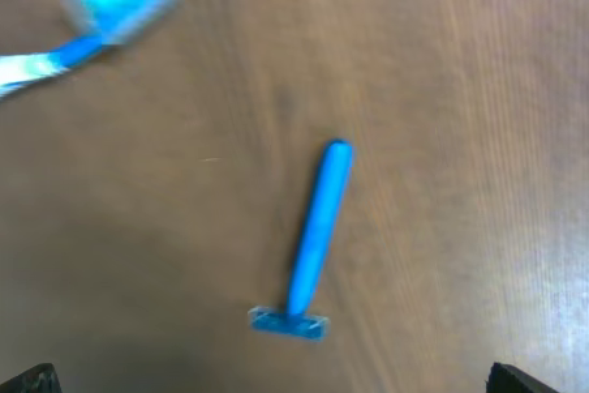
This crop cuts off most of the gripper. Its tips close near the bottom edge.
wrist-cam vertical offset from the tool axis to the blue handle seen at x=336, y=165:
Up: 1.9 centimeters
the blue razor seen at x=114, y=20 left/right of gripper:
Left
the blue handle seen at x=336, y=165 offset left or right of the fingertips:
Right: 3.2 centimeters
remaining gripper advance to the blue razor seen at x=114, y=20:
11.4 centimeters
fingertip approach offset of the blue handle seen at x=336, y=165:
11.7 centimeters
